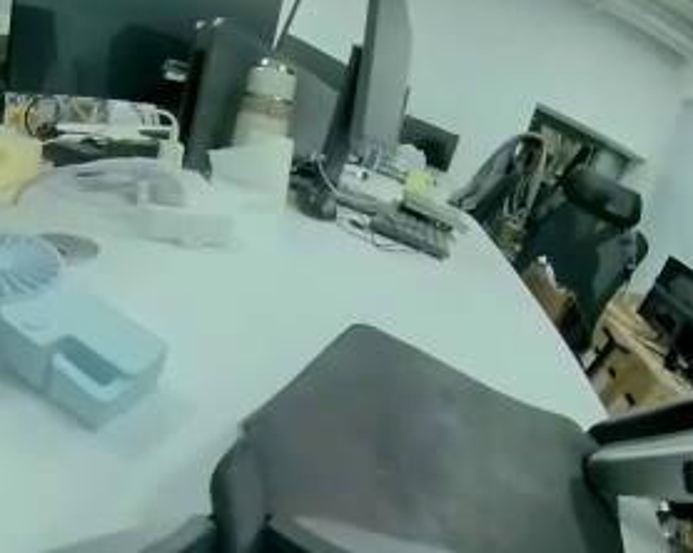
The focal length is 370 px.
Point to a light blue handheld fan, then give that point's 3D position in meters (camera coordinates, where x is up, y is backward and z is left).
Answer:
(26, 320), at (-0.014, -0.112, 0.124)

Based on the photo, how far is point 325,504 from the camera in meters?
0.13

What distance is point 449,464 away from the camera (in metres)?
0.18

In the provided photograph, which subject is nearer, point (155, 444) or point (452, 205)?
point (155, 444)

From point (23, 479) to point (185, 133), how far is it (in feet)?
1.85

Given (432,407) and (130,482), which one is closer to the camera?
(130,482)

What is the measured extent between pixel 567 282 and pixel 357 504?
1684 millimetres

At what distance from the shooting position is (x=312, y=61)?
4.906 feet

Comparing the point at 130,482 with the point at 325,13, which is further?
the point at 325,13

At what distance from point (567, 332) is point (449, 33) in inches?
117.99

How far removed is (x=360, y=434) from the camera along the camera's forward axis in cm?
17.3

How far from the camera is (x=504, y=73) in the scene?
335.9cm

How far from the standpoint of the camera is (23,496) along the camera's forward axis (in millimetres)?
78

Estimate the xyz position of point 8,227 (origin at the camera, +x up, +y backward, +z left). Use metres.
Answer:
(0.052, -0.234, 0.276)

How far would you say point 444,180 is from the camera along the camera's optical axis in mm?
3599

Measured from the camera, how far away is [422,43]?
3.33 meters

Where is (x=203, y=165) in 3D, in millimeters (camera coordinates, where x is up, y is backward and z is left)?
(184, -565, 220)

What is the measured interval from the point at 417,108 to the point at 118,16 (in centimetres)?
333.1
